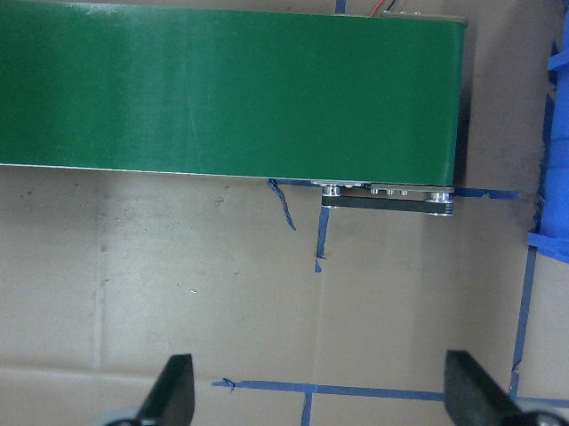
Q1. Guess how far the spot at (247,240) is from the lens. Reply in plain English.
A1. The camera is 46.6 centimeters from the spot at (247,240).

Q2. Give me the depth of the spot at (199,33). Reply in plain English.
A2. About 37.6 centimeters from the camera.

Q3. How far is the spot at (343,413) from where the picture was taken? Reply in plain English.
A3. 48.4 centimeters or so.

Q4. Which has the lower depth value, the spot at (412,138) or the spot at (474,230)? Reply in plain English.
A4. The spot at (412,138), by the look of it.

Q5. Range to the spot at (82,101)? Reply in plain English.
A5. About 38.2 centimeters.

